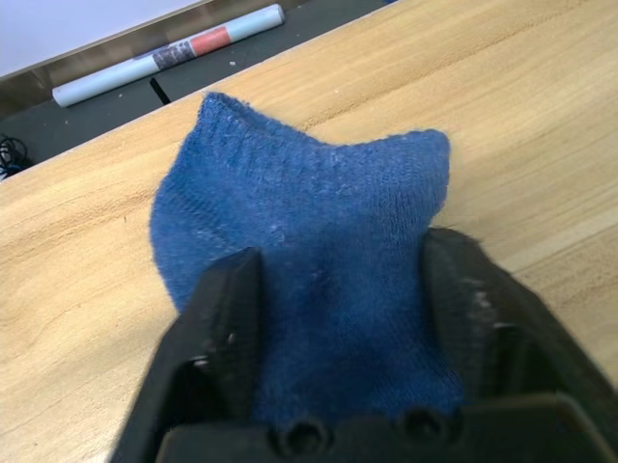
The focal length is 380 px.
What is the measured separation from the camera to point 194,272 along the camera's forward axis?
0.349ft

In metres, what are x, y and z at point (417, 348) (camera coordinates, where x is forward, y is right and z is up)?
(0.091, 0.026, -0.029)

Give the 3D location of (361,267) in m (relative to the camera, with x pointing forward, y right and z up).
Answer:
(0.095, 0.013, -0.009)

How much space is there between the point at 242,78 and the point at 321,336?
0.314ft

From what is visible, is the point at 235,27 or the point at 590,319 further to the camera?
the point at 235,27

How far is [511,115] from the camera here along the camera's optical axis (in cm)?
12.3

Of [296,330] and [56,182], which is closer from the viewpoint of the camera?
[296,330]

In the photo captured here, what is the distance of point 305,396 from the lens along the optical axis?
0.089 m

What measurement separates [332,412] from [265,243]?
0.044 meters

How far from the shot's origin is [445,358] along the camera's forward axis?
0.090m

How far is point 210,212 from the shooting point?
0.362 ft

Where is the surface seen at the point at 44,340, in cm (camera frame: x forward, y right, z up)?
(11.2, -7.8, -3.3)

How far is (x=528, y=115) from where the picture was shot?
12.3cm

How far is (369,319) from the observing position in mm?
92

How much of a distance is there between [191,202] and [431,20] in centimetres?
11.0

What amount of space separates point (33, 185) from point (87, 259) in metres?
0.038

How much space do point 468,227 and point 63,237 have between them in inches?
4.95

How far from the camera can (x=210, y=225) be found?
0.109 m

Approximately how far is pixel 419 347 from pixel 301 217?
0.043 m

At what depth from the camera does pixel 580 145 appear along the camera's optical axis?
11.8 cm

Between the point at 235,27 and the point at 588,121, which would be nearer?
the point at 588,121

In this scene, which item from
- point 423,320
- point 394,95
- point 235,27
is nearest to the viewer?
point 423,320

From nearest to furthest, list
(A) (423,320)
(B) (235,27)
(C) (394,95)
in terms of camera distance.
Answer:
(A) (423,320)
(C) (394,95)
(B) (235,27)
